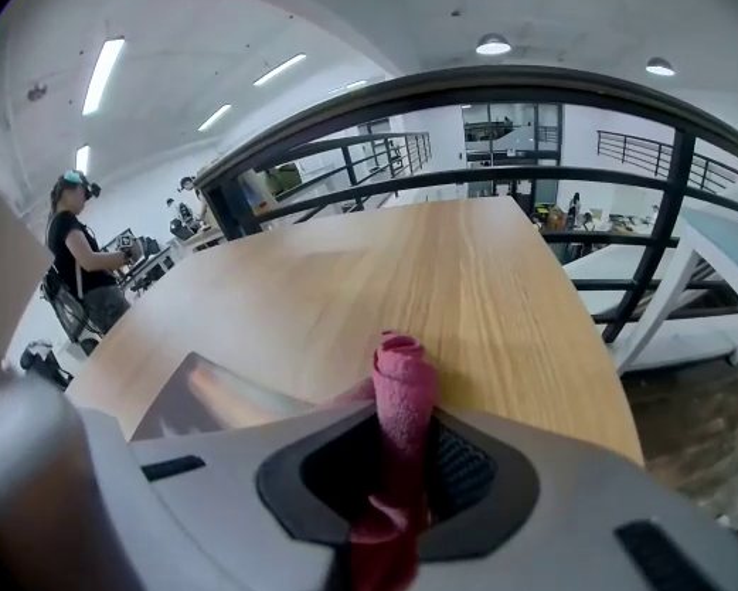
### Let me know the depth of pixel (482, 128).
about 4023mm

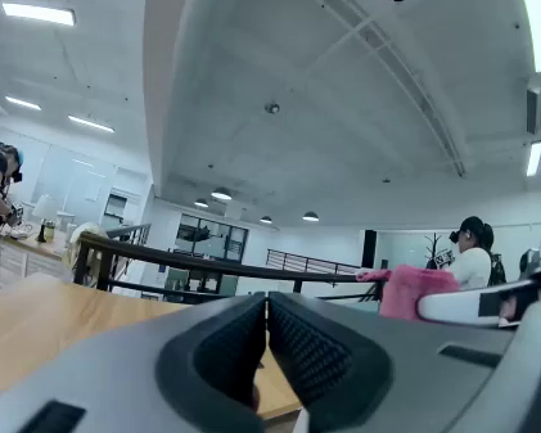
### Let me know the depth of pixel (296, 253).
about 6598mm

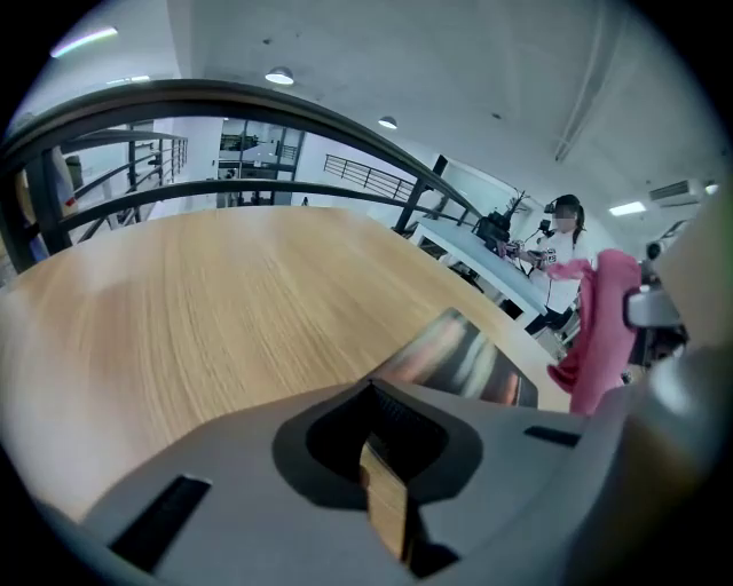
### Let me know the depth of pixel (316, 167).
about 5151mm

